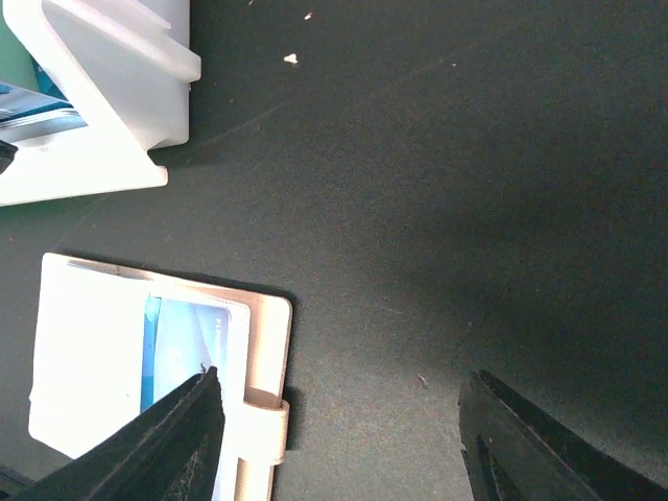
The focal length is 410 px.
[INFO] the spot at (293,466) observed depth: 16.4 cm
[INFO] 3D distance between the spot at (99,197) and the spot at (244,410): 14.3 cm
[INFO] farther one between the spot at (381,307) and the spot at (140,401): the spot at (140,401)
[INFO] the spot at (244,410) z distance from camera: 15.8 cm
